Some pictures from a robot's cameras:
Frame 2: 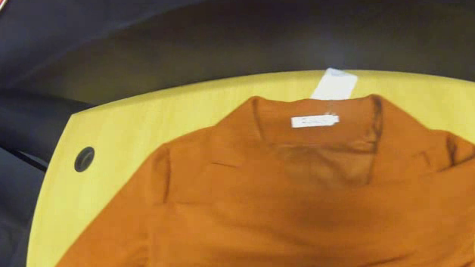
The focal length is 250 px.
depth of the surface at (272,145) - 29.0 centimeters
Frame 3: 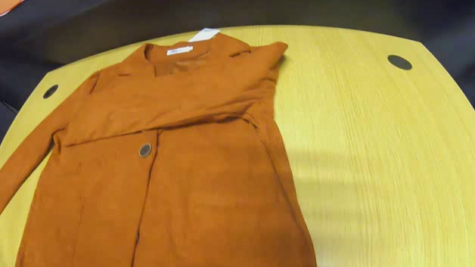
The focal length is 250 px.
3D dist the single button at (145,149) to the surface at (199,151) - 7.7 centimeters
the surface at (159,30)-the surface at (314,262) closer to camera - The surface at (314,262)
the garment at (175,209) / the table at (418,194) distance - 30.4 centimeters
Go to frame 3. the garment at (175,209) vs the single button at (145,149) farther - The single button
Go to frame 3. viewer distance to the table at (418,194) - 23.7 centimeters
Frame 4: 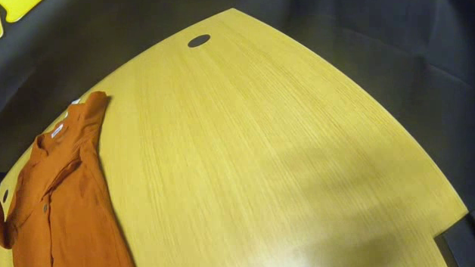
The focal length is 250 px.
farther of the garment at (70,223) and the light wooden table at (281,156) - The garment
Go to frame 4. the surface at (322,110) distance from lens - 28.0 centimeters
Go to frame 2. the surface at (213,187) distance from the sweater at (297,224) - 10.8 centimeters
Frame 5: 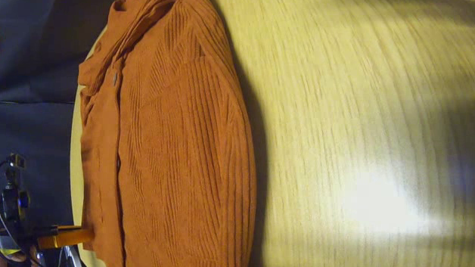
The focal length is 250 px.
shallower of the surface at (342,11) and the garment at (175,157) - The surface at (342,11)
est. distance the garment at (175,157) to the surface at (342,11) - 15.1 centimeters
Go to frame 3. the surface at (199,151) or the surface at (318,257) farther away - The surface at (199,151)
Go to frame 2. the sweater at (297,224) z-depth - 21.7 centimeters
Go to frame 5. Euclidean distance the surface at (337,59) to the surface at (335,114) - 3.2 centimeters
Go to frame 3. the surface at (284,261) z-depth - 20.8 centimeters
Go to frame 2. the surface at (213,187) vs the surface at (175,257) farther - The surface at (213,187)
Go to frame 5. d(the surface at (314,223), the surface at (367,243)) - 2.7 centimeters
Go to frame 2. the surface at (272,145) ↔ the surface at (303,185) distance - 6.8 centimeters
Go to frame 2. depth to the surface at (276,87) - 36.8 centimeters
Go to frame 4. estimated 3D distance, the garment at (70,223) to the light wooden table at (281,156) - 35.8 centimeters
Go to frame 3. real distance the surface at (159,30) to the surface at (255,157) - 47.4 centimeters
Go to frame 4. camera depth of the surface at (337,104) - 27.8 centimeters
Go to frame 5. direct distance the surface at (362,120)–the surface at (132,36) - 28.9 centimeters
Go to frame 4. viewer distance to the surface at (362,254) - 16.5 centimeters
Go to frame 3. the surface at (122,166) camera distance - 30.9 centimeters
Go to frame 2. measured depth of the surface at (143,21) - 24.7 centimeters
